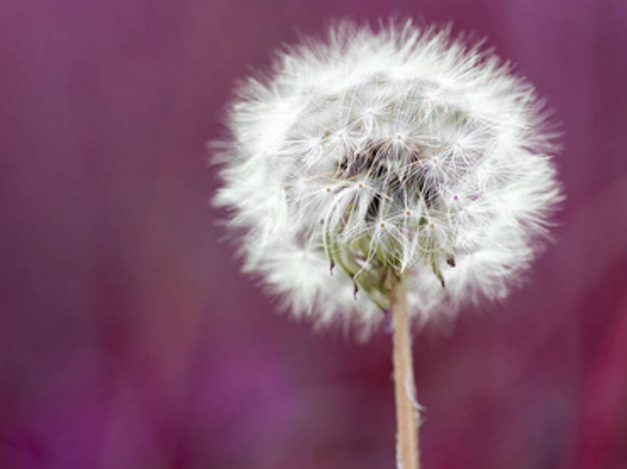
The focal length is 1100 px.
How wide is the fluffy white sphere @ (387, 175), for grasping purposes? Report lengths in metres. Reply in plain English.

Width-wise, the fluffy white sphere @ (387, 175) comes in at 0.043 metres.

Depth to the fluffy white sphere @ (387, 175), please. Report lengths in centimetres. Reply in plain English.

Along the camera's viewing axis, the fluffy white sphere @ (387, 175) is 13.6 centimetres out.

